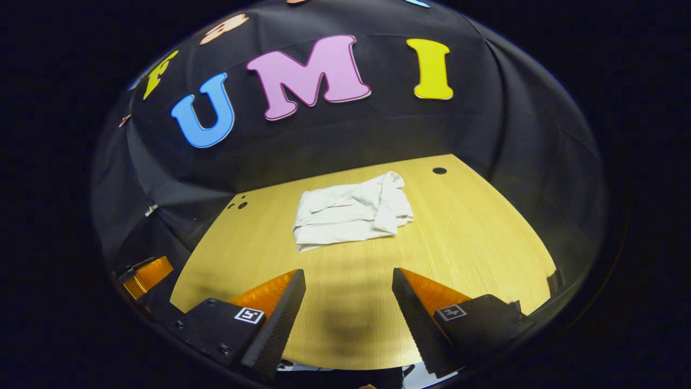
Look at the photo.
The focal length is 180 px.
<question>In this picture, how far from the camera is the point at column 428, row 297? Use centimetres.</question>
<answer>approximately 8.9 centimetres</answer>
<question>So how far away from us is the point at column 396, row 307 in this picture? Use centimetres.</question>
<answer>approximately 25.3 centimetres</answer>
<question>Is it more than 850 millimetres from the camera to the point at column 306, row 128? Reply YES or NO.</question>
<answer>NO</answer>
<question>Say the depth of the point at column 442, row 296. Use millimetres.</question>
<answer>approximately 87 millimetres</answer>
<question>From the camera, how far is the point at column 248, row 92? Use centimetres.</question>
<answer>approximately 42.1 centimetres</answer>
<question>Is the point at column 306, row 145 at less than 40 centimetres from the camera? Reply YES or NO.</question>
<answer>NO</answer>
